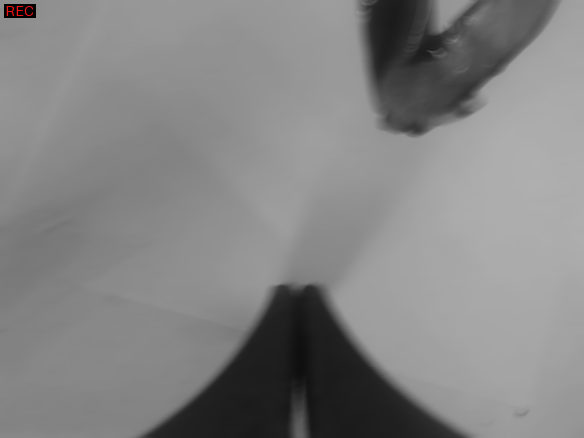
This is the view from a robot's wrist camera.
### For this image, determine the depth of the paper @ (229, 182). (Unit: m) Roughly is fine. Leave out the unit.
0.12

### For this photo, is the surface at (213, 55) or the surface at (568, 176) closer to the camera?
surface at (213, 55)

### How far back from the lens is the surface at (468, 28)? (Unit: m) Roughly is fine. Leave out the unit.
0.17

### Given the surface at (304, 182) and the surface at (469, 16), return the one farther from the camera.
surface at (469, 16)

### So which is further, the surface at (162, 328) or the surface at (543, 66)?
surface at (543, 66)

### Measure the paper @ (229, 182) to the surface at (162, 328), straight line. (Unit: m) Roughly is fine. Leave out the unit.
0.04

